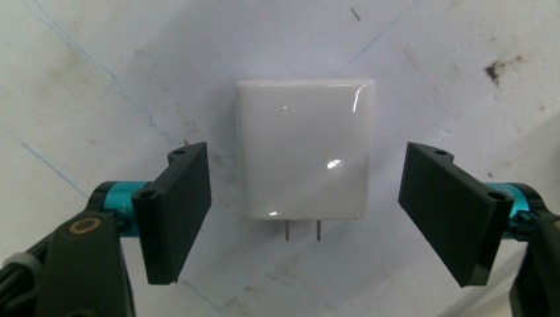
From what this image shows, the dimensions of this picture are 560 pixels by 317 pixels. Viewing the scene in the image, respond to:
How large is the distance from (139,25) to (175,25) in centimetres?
1.4

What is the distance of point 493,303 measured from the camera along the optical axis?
13.8 centimetres

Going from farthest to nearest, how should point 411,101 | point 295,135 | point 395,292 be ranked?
point 395,292 > point 411,101 > point 295,135

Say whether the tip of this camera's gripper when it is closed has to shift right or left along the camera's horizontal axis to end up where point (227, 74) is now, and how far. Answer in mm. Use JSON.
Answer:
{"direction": "left", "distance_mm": 31}

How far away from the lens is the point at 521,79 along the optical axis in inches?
4.31

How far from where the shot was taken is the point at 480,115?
0.375ft

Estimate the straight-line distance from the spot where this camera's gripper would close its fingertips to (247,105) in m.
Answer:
0.034

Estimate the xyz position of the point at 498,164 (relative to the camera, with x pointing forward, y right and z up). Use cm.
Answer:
(11.9, 9.2, -0.2)

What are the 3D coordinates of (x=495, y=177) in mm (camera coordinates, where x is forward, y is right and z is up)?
(121, 92, -8)

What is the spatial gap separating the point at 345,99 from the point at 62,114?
120 millimetres

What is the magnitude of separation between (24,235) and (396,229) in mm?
183

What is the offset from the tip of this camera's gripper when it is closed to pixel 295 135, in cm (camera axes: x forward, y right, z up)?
(-1.8, -0.5, 0.9)

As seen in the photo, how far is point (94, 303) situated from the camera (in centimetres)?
4.7

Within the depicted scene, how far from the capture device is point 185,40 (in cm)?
11.2

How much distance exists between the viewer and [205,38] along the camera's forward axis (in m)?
0.112

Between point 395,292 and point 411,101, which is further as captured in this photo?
point 395,292

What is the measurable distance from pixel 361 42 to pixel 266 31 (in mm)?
37

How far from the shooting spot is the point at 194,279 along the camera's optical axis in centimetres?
14.5

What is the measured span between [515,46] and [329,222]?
10.0 centimetres

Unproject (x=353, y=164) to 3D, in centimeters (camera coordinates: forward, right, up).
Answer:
(9.5, 2.4, -0.2)

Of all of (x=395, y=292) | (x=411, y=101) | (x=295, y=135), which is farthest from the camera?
(x=395, y=292)

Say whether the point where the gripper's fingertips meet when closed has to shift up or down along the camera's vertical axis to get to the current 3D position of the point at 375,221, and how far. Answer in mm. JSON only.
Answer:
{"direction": "down", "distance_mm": 26}

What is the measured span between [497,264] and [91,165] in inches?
7.51

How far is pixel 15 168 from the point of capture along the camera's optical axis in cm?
13.3

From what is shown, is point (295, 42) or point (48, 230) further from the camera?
point (48, 230)

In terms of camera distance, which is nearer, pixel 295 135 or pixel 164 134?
pixel 295 135

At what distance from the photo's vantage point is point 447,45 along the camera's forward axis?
0.353ft
